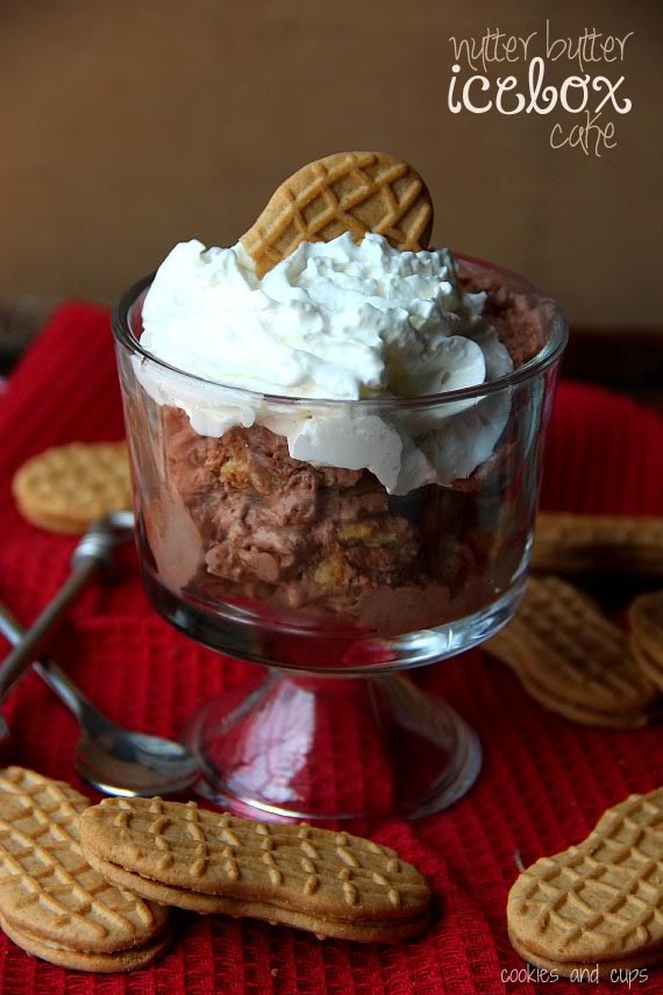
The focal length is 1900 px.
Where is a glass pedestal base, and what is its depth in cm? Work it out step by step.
Position in the image: (334, 750)
Edges: (190, 745), (480, 752)
Apparent size = sqrt((480 - 190)**2 + (752 - 745)**2) = 290 px
Real size ~ 6.6 cm
Distance from the camera = focal length * real size / apparent size = 1900 * 6.6 / 290 = 43.2 cm
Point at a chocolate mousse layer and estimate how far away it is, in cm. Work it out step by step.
Position in the image: (343, 521)
Edges: (151, 549), (528, 490)
Apparent size = sqrt((528 - 151)**2 + (549 - 490)**2) = 382 px
Real size ~ 7.4 cm
Distance from the camera = focal length * real size / apparent size = 1900 * 7.4 / 382 = 36.8 cm
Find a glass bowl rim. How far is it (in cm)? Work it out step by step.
Position in the image: (366, 403)
Edges: (126, 347), (562, 350)
Apparent size = sqrt((562 - 126)**2 + (350 - 347)**2) = 436 px
Real size ~ 8.6 cm
Distance from the camera = focal length * real size / apparent size = 1900 * 8.6 / 436 = 37.5 cm
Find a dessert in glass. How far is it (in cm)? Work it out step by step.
Position in the image: (337, 503)
Edges: (333, 815), (337, 237)
Apparent size = sqrt((337 - 333)**2 + (815 - 237)**2) = 578 px
Real size ~ 11.3 cm
Distance from the camera = focal length * real size / apparent size = 1900 * 11.3 / 578 = 37.1 cm
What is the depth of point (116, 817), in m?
0.362
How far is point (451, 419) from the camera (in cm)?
35.9
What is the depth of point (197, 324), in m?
0.366
